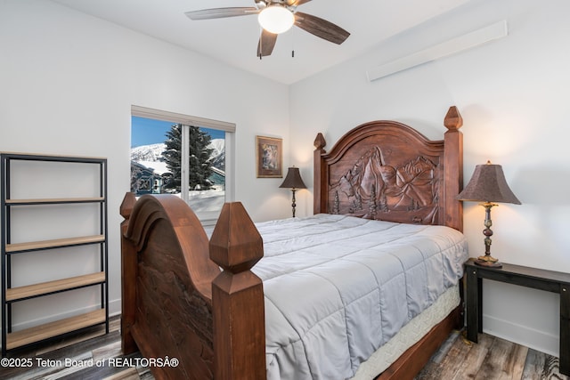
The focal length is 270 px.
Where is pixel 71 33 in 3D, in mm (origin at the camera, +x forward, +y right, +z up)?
(2332, -1858, 1365)

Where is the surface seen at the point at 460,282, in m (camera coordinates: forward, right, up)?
(2.15, 1.41, -0.74)

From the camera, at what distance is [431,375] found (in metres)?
1.66

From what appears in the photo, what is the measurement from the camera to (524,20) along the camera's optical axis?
207 cm

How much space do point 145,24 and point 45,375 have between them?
9.53 feet

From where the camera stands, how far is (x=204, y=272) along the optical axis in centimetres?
90

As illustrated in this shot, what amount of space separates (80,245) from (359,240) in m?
2.29

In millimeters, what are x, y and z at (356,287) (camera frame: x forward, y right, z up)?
(1155, 309, -423)

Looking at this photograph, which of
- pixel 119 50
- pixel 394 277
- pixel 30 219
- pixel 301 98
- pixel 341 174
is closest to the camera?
pixel 394 277

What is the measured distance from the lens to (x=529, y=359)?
186 cm

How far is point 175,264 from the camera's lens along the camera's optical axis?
1143 mm

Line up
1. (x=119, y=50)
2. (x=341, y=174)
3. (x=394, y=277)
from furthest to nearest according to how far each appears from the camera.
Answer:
(x=341, y=174), (x=119, y=50), (x=394, y=277)

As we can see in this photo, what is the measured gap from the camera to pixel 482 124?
2.28 m

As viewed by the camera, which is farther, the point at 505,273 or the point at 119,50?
the point at 119,50

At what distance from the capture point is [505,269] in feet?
6.32

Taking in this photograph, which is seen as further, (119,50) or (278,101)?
(278,101)

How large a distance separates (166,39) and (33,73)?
1218mm

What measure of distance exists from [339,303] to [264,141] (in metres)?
3.03

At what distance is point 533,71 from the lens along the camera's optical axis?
6.68 ft

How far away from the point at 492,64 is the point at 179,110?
3011mm

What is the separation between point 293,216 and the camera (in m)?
3.80

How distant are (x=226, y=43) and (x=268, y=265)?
8.57 ft

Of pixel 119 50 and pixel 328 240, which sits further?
pixel 119 50
